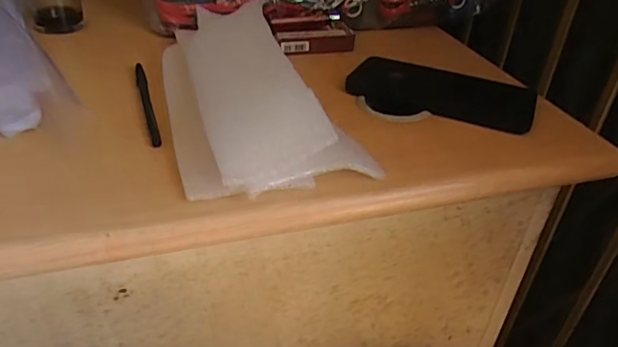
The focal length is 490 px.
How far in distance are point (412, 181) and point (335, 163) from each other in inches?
2.47

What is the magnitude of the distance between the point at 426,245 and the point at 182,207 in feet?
0.701

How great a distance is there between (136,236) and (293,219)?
9.8 centimetres

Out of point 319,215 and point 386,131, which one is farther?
point 386,131

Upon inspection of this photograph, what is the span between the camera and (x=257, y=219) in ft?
1.046

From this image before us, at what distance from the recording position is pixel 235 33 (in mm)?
460

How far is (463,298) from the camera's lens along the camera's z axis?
481mm

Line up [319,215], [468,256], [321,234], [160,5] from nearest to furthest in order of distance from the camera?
[319,215]
[321,234]
[468,256]
[160,5]

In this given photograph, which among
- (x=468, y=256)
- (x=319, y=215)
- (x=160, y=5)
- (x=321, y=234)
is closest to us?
(x=319, y=215)

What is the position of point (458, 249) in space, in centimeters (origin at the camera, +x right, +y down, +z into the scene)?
(13.3, 6.7, 43.4)

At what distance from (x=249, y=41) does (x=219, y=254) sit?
19.4 centimetres

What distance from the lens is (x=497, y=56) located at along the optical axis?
0.787 m

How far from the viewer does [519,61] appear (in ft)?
2.446

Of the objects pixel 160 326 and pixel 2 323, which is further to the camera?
pixel 160 326

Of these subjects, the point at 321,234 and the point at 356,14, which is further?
the point at 356,14

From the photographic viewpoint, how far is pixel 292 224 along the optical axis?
1.067ft

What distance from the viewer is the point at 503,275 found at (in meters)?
0.472

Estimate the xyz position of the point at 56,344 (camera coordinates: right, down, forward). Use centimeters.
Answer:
(-18.8, 12.7, 36.4)

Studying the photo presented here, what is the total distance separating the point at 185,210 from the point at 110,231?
46 millimetres

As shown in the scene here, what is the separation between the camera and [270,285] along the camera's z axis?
0.393 metres

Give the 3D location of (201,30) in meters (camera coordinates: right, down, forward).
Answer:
(-0.108, -0.144, 0.495)

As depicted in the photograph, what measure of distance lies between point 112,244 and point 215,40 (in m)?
0.241

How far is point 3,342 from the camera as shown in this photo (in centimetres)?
34.1
